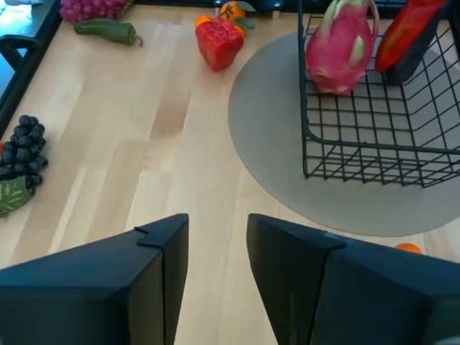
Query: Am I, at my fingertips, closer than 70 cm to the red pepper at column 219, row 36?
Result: yes
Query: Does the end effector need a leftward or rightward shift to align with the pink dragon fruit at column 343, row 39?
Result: right
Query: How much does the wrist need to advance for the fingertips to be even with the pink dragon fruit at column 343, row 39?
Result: 346 mm
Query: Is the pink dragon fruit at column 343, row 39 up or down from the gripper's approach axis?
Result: up
